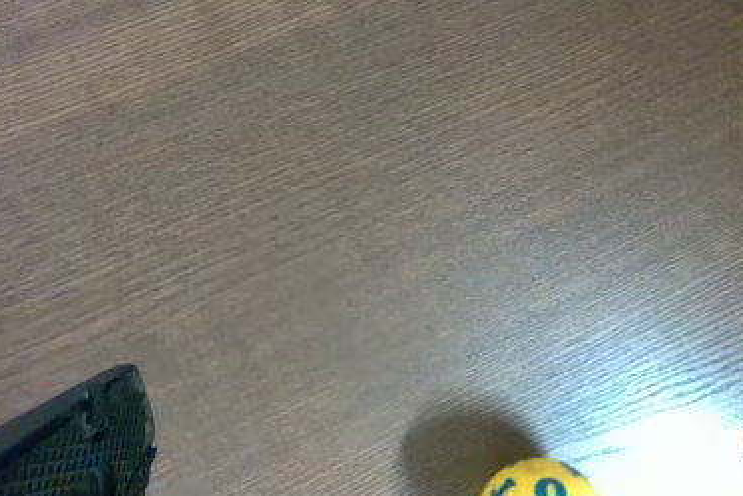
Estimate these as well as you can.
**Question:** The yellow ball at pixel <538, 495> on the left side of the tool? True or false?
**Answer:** false

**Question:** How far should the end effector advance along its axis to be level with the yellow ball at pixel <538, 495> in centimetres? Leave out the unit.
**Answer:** 13.7

